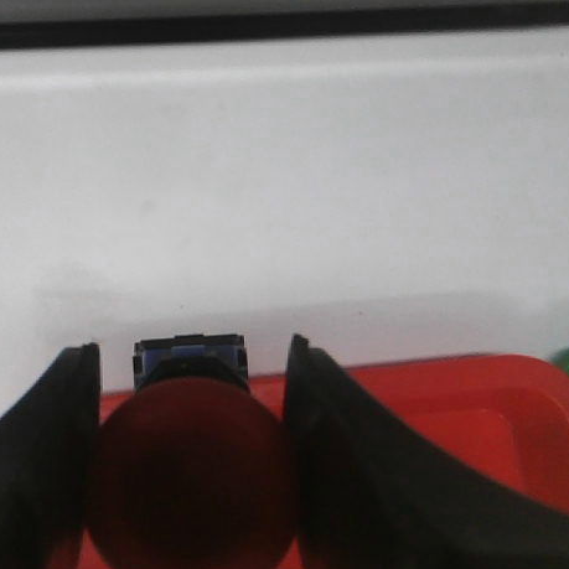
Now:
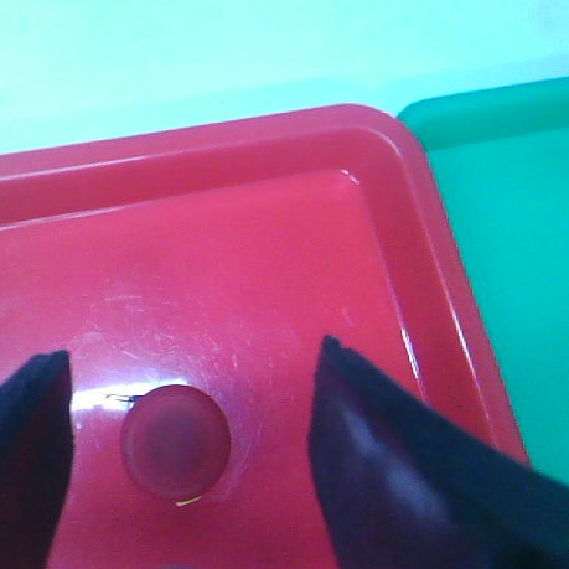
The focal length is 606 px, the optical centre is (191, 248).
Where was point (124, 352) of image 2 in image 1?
out of view
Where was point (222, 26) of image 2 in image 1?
[366, 219]
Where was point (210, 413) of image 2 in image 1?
out of view
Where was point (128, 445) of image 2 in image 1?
out of view
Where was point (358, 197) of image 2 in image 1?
[508, 445]
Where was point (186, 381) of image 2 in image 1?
out of view
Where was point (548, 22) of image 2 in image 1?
out of view
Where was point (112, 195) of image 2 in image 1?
hidden
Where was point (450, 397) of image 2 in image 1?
out of view
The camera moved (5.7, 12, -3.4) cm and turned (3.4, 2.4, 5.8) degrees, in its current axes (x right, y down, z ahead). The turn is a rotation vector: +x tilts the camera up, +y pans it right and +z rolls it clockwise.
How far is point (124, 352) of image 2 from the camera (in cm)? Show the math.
In image 1: out of view, so can't triangulate
Depth ~ 28.7 cm
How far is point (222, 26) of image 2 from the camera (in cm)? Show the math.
In image 1: (366, 219)
Lens distortion: small
With the camera's turn undone = (366, 219) rotated by (-3.4, -2.4, -5.8) degrees = (337, 239)
Disparity in y = 239 - 26 = 213 px
Pixels from centre = 239 - 248 = -9 px
Depth = (focal length * move down - pixels from centre * move ahead) / disparity = (606 * 12 - (-9) * (-3.4)) / 213 = (7272 - 30.6) / 213 = 7241.4 / 213 = 34.0 cm
